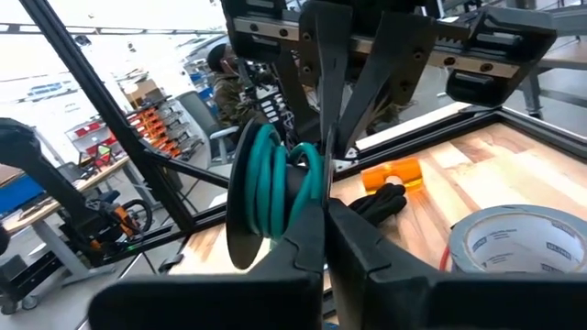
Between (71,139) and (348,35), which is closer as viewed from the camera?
(348,35)

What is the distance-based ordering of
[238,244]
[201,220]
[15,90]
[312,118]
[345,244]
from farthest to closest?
[15,90] → [201,220] → [312,118] → [238,244] → [345,244]

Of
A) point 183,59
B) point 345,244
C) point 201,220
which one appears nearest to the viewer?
point 345,244

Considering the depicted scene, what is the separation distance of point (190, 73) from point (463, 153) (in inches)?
206.93

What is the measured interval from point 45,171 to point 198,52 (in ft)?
16.329

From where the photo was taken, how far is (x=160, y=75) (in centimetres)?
492.6

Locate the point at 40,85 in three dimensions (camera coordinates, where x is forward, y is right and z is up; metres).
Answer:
(3.816, -3.258, 1.009)

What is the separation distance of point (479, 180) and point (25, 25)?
481.9cm

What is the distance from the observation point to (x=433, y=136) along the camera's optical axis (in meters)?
0.619

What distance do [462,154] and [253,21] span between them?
494 millimetres

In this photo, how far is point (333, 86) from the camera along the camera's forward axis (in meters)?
0.151

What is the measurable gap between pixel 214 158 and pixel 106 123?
2178 mm

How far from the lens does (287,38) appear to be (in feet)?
0.633

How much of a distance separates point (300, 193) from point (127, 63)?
17.830 ft

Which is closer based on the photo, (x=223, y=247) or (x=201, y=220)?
(x=223, y=247)

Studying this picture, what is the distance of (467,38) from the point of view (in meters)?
0.167

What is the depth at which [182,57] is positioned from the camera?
5138mm

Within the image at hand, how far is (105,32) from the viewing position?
175.34 inches

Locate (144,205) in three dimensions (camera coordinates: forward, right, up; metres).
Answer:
(3.358, -1.673, -0.482)

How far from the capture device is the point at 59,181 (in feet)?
2.543

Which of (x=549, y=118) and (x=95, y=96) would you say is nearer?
(x=95, y=96)

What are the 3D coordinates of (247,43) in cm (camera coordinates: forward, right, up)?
(21.0, -3.2, 8.5)

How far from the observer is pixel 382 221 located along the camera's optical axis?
45.7cm
